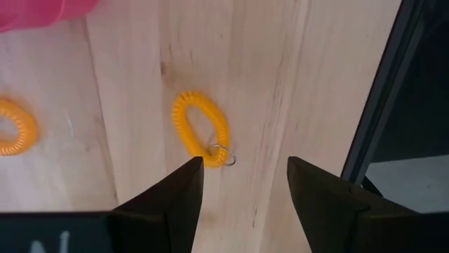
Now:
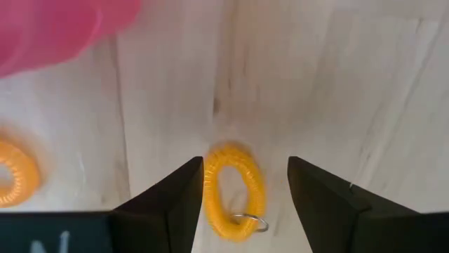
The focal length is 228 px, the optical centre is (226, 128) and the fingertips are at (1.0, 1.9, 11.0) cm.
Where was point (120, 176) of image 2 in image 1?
[99, 128]
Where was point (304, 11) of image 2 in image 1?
out of view
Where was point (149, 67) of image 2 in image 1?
[111, 41]
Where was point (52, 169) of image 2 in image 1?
[46, 124]
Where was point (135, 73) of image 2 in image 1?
[102, 46]
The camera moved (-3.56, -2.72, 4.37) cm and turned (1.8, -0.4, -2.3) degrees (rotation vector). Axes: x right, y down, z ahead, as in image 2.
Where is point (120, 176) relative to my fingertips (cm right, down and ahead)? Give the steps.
Same point in image 1: (99, 128)
Lens distortion: small
With the camera's turn undone = (99, 128) rotated by (-1.8, 0.4, 2.3) degrees = (101, 130)
Parallax in y = 130 - 176 = -46 px
Pixels from centre = 130 - 128 = 2 px
Depth = (focal length · move down - pixels from centre · move ahead) / parallax = (228 · (-2.72) - 2 · 4.37) / (-46) = (-620.16 - 8.74) / (-46) = -628.9 / (-46) = 13.7 cm
Right of the camera = (x - centre x) · depth / focal length = (120 - 226) · 13.7 / 228 = -6.4 cm
Down from the camera = (y - centre y) · depth / focal length = (176 - 128) · 13.7 / 228 = 2.9 cm
Offset = (right, down, depth) - fingertips = (-6.4, 2.9, 13.7) - (1.0, 1.9, 11.0) = (-7.4, 1.0, 2.7) cm
Would closing now pinch that exact spot? no
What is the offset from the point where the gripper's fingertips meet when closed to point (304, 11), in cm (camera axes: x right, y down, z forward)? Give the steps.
Same point in image 1: out of view, so can't triangulate
Depth ≈ 9.6 cm
Right of the camera = (x - centre x) · depth / focal length = (304 - 226) · 9.6 / 228 = 3.3 cm
Down from the camera = (y - centre y) · depth / focal length = (11 - 128) · 9.6 / 228 = -4.9 cm
Offset = (right, down, depth) - fingertips = (3.3, -4.9, 9.6) - (1.0, 1.9, 11.0) = (2.3, -6.8, -1.4) cm
Would closing now pinch that exact spot? no
